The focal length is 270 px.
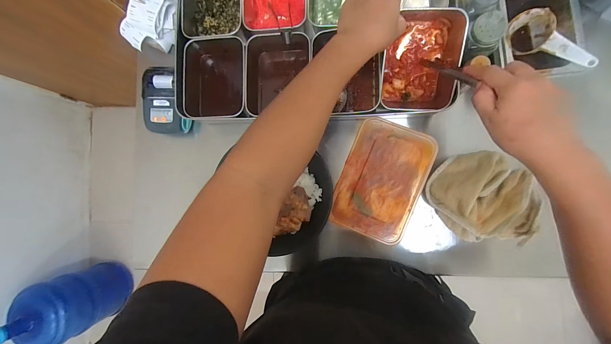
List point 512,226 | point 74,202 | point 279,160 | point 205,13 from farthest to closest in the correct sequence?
point 74,202 > point 205,13 > point 512,226 > point 279,160

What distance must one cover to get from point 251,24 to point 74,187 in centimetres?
133.6

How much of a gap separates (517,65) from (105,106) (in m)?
1.638

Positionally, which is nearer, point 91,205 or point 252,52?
point 252,52

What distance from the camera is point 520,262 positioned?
53.7 cm

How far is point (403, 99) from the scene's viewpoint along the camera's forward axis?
1.453 ft

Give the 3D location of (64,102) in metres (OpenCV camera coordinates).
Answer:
(-1.031, -0.295, 1.164)

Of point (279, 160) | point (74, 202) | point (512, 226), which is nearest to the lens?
point (279, 160)

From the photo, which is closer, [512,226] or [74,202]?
[512,226]

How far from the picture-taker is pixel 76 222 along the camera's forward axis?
1.324m

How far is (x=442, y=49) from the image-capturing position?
419 millimetres

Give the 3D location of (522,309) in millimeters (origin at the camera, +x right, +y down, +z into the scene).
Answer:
(364, 230, 458)

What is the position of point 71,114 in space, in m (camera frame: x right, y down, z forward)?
(-1.043, -0.256, 1.215)

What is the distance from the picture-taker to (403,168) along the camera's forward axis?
413mm

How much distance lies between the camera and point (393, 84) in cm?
43.6

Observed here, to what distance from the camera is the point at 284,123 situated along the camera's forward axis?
0.841 ft

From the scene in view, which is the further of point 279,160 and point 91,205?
point 91,205

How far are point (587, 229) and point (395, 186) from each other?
204 millimetres

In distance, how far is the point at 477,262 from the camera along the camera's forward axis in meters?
0.593

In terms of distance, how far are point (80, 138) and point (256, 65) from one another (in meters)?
1.282

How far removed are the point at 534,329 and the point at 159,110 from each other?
719 millimetres

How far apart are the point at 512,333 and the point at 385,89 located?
1.517 feet

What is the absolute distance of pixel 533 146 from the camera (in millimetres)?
253
